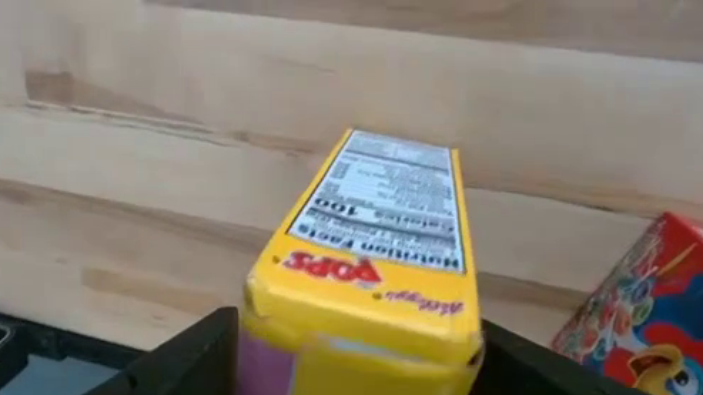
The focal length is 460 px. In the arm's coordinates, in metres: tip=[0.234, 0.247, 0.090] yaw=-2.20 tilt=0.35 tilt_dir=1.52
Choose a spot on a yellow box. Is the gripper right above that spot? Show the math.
Yellow box: at (374, 335)
Going straight down, the gripper lands at: (347, 336)
Error right in the picture: about 0.009 m
Error up in the picture: about 0.024 m
Picture right, in the arm's axes = (cos(yaw), sin(yaw)) = (cos(-2.20), sin(-2.20)) = (-0.589, -0.808)
Picture up, in the arm's axes = (-sin(yaw), cos(yaw)) = (0.808, -0.589)
Move = error right * picture right + error up * picture up = 0.009 * (-0.589, -0.808) + 0.024 * (0.808, -0.589) = (0.014, -0.021) m
New position = tip + move = (0.234, 0.247) + (0.014, -0.021) = (0.248, 0.226) m
Distance to move = sqrt(0.014^2 + (-0.021)^2) = 0.025 m
Lined up (within 0.02 m)? 0.025 >= 0.02, so no
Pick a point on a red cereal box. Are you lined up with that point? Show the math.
Red cereal box: at (665, 335)
Going straight down, the gripper lands at: (347, 336)
Error right in the picture: about 0.092 m
Error up in the picture: about -0.022 m
Picture right, in the arm's axes = (cos(yaw), sin(yaw)) = (cos(-2.20), sin(-2.20)) = (-0.589, -0.808)
Picture up, in the arm's axes = (-sin(yaw), cos(yaw)) = (0.808, -0.589)
Move = error right * picture right + error up * picture up = 0.092 * (-0.589, -0.808) + (-0.022) * (0.808, -0.589) = (-0.072, -0.061) m
New position = tip + move = (0.234, 0.247) + (-0.072, -0.061) = (0.162, 0.186) m
Distance to move = sqrt((-0.072)^2 + (-0.061)^2) = 0.094 m
Lined up (within 0.02 m)? 0.094 >= 0.02, so no
